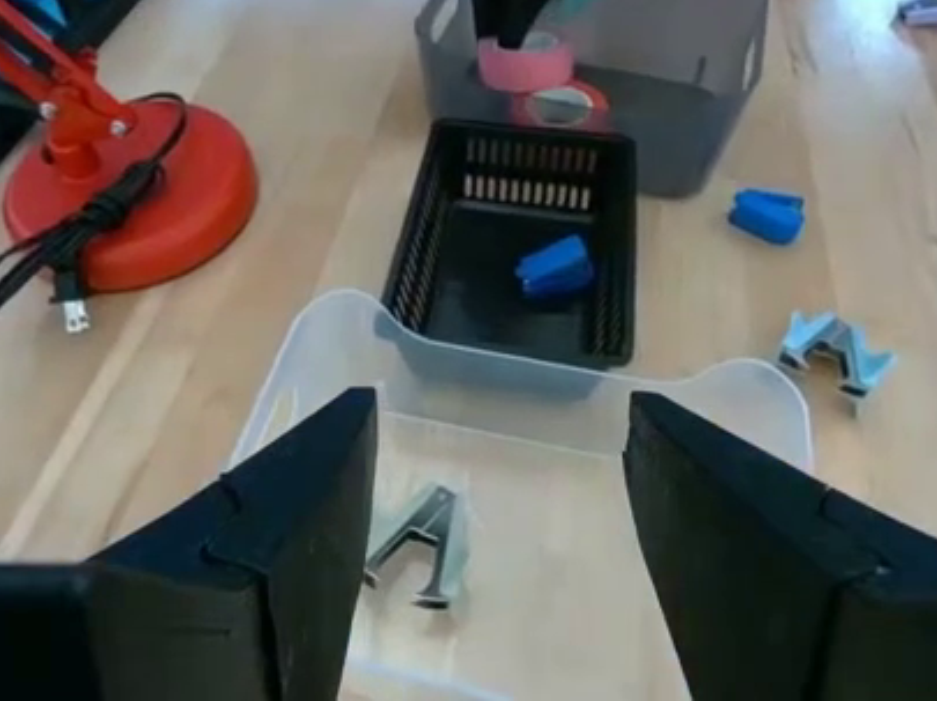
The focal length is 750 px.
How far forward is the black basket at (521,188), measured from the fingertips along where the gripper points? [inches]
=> 13.4 in
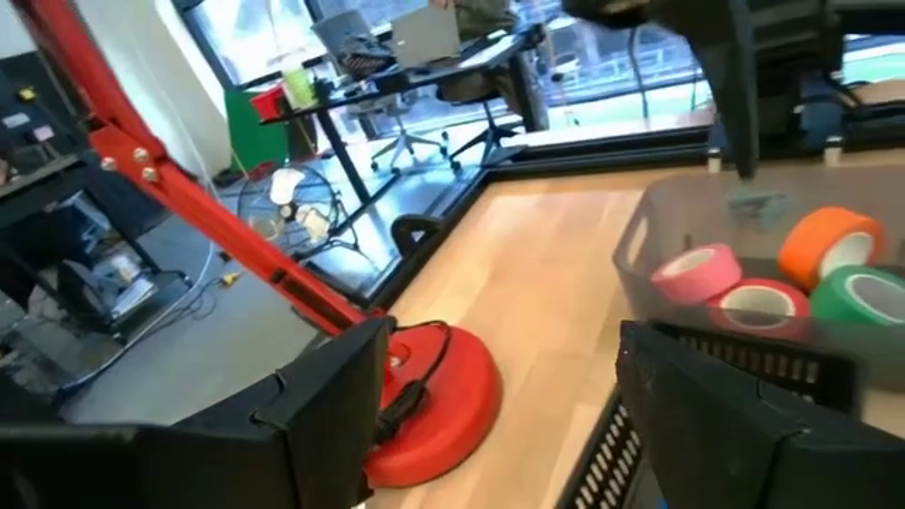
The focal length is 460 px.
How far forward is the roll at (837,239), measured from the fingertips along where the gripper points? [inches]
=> 7.6 in
